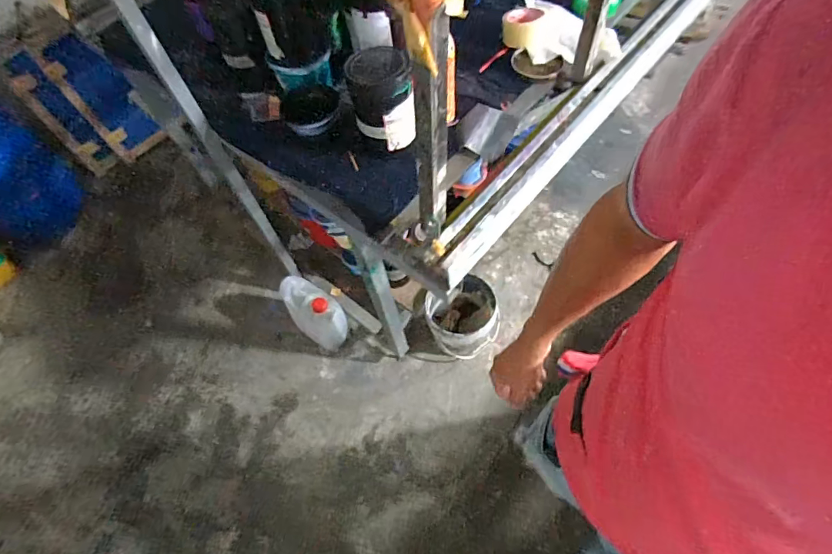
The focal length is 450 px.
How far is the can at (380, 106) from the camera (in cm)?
76.6
